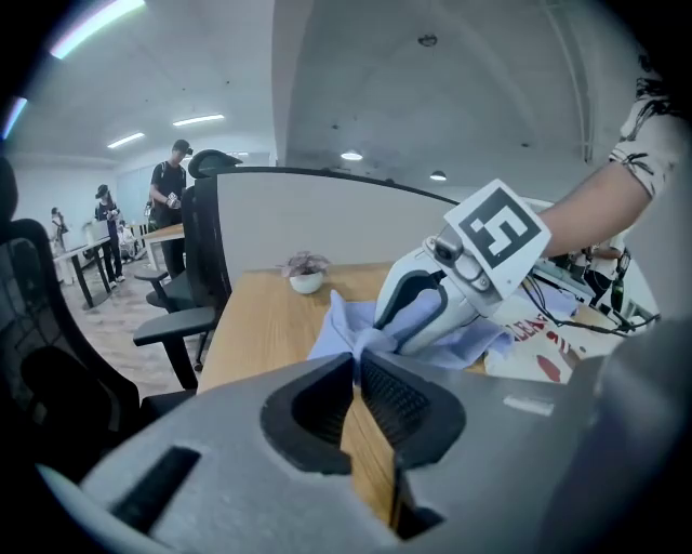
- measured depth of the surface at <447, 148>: 3.92 meters
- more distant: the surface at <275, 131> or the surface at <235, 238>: The surface at <275, 131>
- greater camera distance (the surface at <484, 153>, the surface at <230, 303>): The surface at <484, 153>
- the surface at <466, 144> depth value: 3.36 meters
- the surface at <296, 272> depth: 0.27 meters
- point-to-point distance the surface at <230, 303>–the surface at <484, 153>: 6.13 meters
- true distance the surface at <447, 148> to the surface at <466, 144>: 0.67 meters
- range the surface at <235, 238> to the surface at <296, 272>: 0.21 meters
